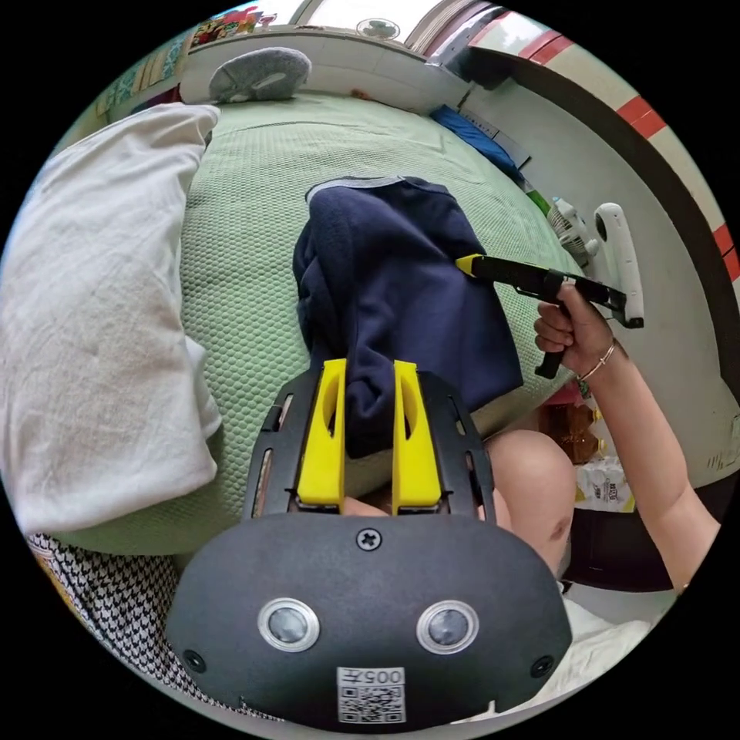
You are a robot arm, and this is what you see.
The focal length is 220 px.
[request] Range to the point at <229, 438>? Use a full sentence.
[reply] In this image, the depth of the point at <229, 438> is roughly 6.1 inches.
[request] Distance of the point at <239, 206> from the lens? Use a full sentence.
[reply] The point at <239, 206> is at a depth of 7.4 inches.
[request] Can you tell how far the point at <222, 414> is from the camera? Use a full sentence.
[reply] The distance from the camera to the point at <222, 414> is 6.1 inches.
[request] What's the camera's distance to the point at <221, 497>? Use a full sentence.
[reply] Looking through the camera, the point at <221, 497> is about 5.7 inches away.
